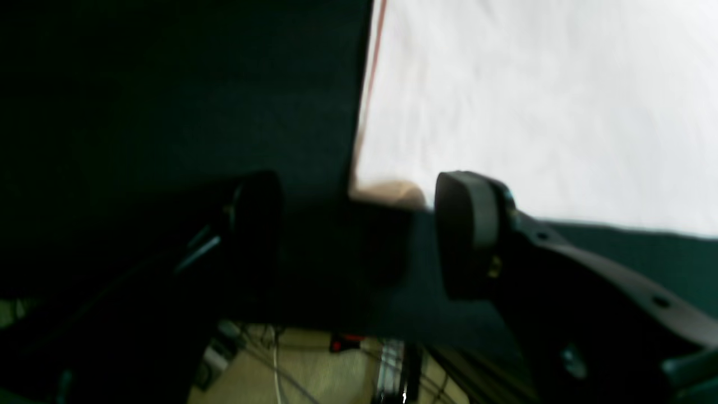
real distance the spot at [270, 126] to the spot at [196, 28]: 0.050 m
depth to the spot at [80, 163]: 0.111 m
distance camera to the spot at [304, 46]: 0.127 m
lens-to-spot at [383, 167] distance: 0.128 m
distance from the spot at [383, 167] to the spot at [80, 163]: 0.114 m
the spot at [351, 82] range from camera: 0.129 m
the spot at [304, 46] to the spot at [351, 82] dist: 0.024 m
